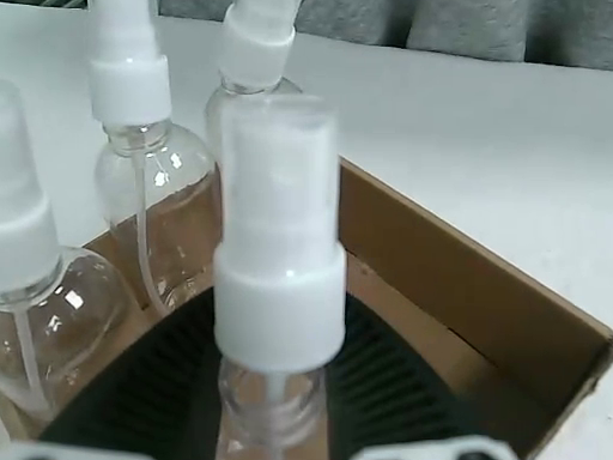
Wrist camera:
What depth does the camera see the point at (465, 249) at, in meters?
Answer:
Approximately 0.200 m
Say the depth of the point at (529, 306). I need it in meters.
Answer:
Approximately 0.187 m
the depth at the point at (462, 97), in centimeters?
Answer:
Approximately 35.4 cm
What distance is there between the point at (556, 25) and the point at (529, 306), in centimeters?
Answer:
Approximately 25.6 cm
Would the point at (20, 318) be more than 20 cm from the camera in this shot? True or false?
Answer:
False
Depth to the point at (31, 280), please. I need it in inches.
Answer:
Approximately 5.2 in
